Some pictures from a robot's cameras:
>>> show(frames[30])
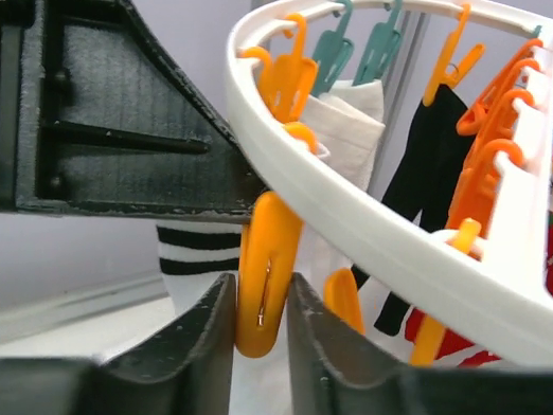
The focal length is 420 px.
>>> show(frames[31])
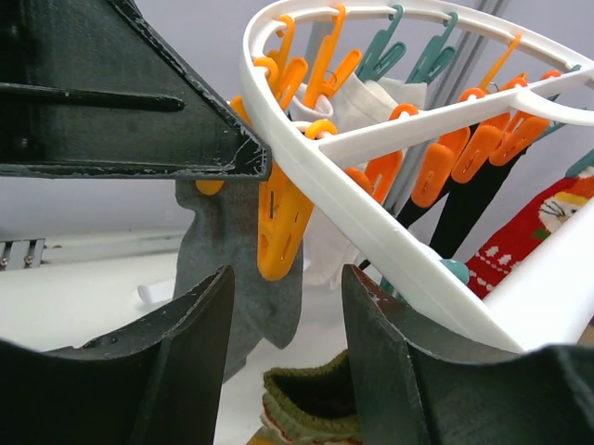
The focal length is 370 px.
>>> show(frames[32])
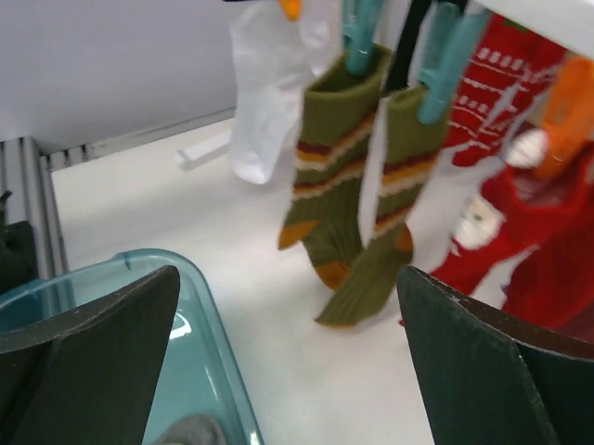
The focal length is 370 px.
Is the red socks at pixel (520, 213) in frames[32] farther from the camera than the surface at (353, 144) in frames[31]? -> Yep.
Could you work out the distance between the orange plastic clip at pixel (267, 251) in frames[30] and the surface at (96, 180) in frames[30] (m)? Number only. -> 0.049
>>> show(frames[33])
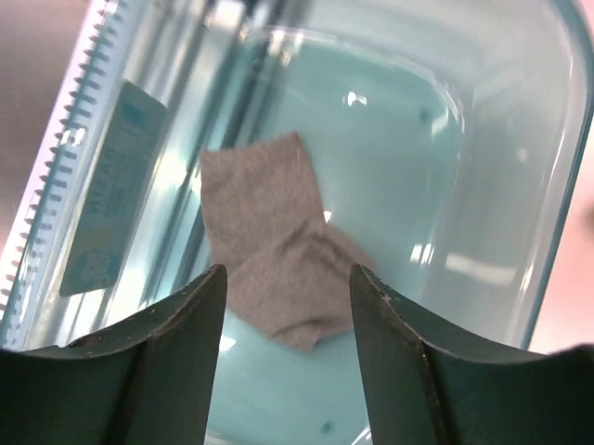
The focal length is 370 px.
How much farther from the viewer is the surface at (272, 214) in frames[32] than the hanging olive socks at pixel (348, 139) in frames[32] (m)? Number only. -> 0.305
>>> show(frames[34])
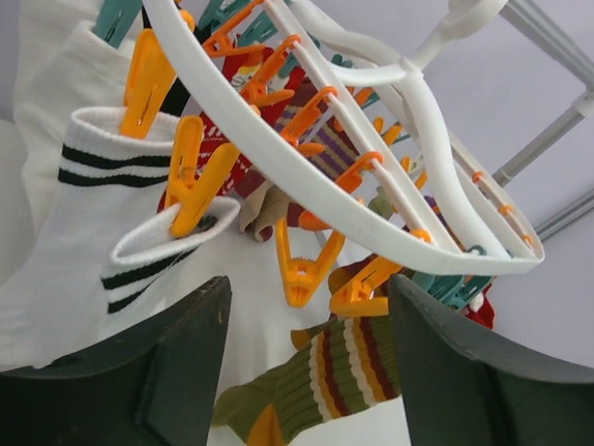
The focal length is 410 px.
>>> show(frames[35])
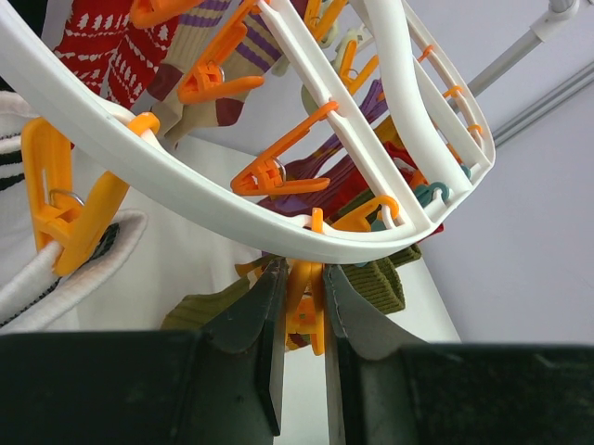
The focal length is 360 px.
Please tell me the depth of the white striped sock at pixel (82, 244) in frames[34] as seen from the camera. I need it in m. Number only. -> 0.239
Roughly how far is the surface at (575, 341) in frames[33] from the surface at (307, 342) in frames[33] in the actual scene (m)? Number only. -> 0.188
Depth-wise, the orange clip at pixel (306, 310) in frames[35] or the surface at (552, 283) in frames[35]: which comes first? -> orange clip at pixel (306, 310) in frames[35]
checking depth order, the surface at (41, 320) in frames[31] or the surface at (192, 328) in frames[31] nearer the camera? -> surface at (192, 328) in frames[31]
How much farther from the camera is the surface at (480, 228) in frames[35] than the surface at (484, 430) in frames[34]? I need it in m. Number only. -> 0.766
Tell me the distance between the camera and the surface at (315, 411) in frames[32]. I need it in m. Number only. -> 0.400
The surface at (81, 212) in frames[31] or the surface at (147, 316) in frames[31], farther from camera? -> surface at (81, 212) in frames[31]
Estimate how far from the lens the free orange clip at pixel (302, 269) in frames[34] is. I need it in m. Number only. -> 0.197
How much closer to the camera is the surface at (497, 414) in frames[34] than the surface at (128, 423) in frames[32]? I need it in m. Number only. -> 0.047
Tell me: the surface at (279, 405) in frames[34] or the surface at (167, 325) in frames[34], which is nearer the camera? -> surface at (167, 325) in frames[34]
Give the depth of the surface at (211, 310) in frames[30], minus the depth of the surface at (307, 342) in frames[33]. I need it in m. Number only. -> -0.131
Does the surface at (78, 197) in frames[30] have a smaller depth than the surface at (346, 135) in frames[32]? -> Yep.
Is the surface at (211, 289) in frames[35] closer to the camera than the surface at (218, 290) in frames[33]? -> Nope.
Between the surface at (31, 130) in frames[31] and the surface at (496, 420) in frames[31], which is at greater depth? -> surface at (31, 130) in frames[31]
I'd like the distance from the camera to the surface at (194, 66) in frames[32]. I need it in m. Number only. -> 0.683
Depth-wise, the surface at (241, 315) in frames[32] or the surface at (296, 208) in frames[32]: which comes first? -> surface at (296, 208) in frames[32]
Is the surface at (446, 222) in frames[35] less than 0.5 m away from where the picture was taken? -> Nope.
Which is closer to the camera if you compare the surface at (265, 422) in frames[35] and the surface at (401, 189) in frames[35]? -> surface at (265, 422) in frames[35]
